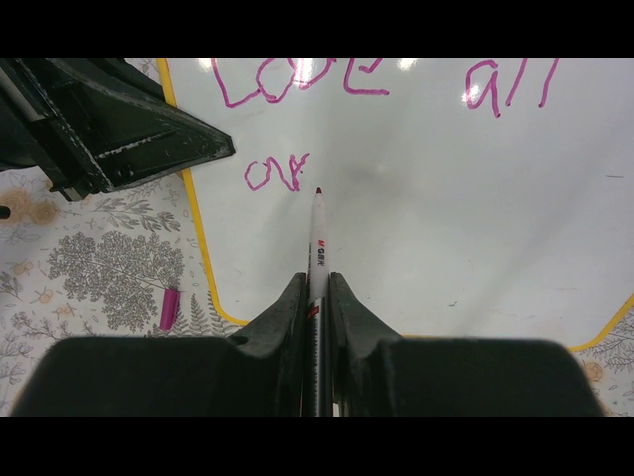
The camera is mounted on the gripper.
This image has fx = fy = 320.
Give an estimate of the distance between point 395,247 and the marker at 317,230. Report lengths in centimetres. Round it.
10

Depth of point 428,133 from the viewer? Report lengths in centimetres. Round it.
19

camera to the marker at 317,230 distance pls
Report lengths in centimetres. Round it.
16

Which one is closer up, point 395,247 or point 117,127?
point 117,127

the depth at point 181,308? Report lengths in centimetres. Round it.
34

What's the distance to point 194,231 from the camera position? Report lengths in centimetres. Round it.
36

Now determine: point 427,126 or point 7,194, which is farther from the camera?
point 7,194

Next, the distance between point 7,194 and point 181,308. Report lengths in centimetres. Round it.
26

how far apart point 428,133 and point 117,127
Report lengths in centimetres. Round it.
18

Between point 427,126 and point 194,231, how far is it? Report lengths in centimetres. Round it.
27

